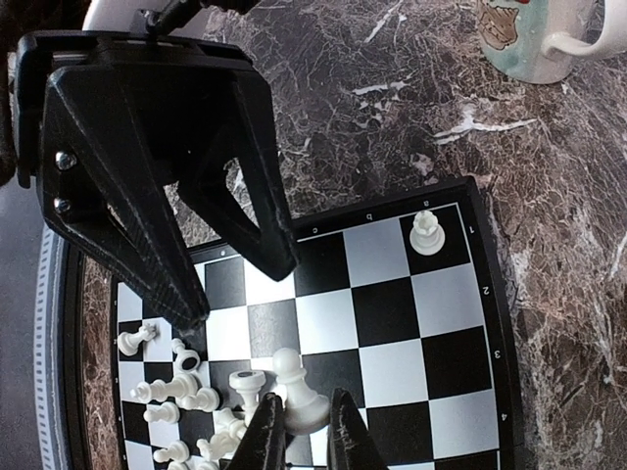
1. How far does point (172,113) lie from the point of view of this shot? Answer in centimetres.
11.6
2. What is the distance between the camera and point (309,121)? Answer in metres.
0.236
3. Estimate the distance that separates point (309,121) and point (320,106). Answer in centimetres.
1.5
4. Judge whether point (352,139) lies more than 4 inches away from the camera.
yes
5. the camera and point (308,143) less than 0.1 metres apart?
no
